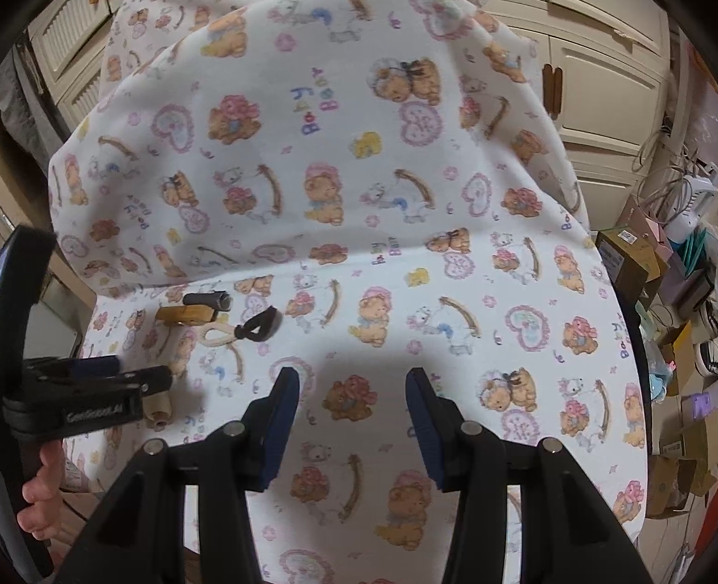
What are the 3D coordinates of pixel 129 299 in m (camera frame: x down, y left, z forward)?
(0.007, 0.289, 0.272)

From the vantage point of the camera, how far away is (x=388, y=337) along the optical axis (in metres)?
0.186

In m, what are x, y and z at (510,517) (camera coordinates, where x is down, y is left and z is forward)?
(0.123, -0.085, 0.103)

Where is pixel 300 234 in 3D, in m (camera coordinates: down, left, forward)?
(-0.043, 0.043, 0.204)

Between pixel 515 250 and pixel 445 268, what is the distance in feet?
0.217

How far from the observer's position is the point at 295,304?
21.7 cm

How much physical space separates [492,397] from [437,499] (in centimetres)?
6.8

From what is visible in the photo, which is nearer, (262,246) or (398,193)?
(398,193)

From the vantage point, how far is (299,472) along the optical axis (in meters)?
0.141

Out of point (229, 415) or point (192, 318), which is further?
point (192, 318)

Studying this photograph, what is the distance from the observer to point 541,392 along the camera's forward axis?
0.142 meters

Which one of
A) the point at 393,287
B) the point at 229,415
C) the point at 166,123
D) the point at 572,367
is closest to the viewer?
the point at 166,123

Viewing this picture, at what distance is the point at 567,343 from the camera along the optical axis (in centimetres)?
15.5

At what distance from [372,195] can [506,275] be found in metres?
0.117

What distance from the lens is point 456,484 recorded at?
63mm

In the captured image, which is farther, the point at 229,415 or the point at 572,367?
the point at 229,415

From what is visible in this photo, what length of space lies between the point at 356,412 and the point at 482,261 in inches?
5.75

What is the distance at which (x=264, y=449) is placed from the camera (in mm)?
69

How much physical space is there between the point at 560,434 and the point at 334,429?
140mm

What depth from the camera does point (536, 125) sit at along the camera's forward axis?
13.4 centimetres

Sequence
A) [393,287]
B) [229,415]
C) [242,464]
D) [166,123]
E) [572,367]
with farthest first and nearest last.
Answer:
[393,287] → [229,415] → [572,367] → [166,123] → [242,464]

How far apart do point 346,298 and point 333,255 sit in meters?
0.042

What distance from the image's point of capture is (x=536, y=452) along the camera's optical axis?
0.064 metres
